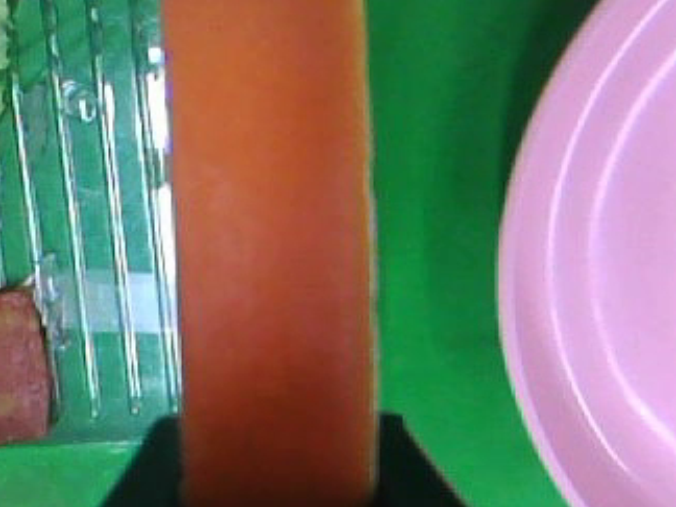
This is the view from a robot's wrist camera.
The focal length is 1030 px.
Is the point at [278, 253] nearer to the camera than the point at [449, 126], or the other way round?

point at [278, 253]

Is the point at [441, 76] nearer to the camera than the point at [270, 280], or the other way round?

point at [270, 280]

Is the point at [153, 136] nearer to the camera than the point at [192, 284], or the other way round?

point at [192, 284]

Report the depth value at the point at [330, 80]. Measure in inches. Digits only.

3.5

